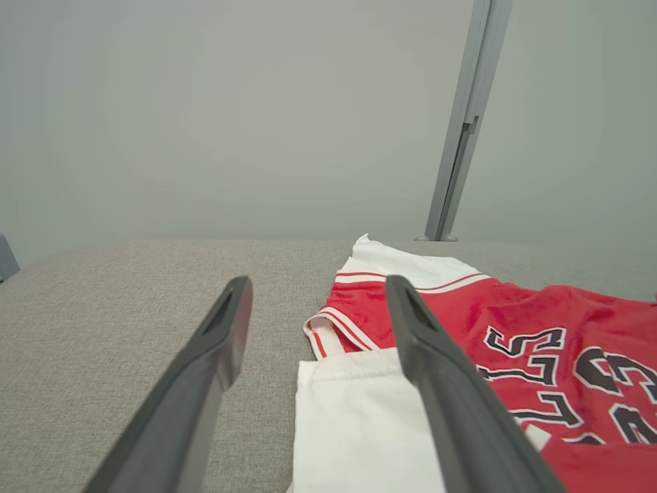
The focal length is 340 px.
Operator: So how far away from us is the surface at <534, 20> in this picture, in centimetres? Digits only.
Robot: 60.5
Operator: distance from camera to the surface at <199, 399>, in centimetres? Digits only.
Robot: 6.6
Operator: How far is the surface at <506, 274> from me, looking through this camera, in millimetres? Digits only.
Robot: 388
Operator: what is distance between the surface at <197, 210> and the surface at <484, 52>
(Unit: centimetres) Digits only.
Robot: 64.8
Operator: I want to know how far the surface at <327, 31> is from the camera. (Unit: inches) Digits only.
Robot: 23.4
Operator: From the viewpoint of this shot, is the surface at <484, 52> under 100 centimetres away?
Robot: Yes
